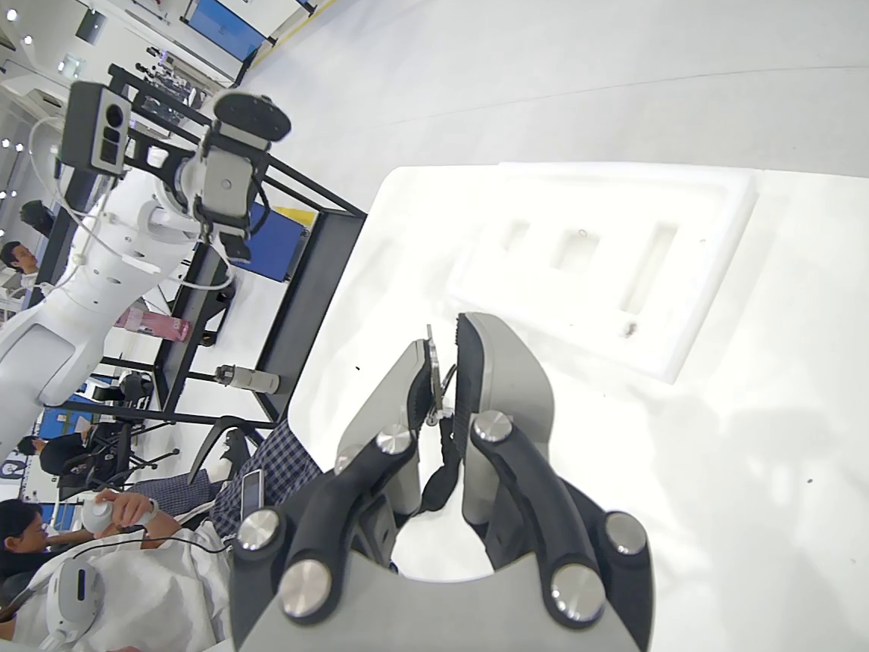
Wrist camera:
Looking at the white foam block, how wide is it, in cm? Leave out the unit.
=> 20.9
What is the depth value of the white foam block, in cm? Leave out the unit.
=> 38.8
